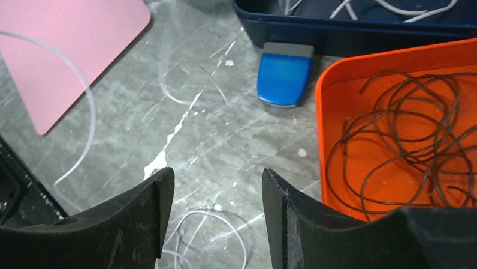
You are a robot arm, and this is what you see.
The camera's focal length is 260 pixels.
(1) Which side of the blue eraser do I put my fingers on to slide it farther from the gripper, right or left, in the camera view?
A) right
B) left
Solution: B) left
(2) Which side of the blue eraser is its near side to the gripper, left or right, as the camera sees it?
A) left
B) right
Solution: A) left
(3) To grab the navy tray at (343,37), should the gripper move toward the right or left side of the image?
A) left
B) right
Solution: B) right
